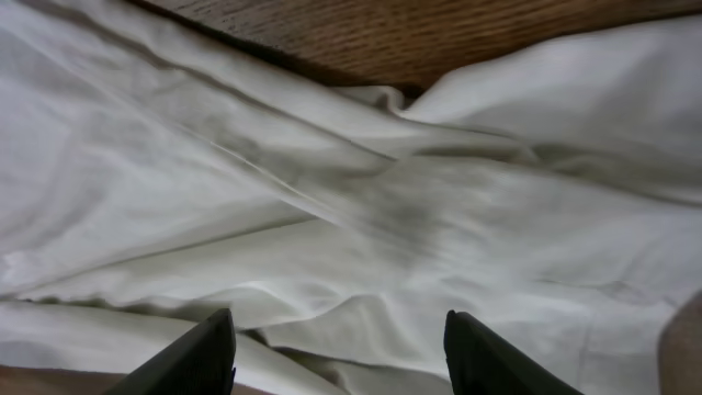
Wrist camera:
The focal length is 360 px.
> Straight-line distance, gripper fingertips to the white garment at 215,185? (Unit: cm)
9.3cm away.
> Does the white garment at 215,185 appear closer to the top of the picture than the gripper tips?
Yes.
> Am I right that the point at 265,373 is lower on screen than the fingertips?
Yes.
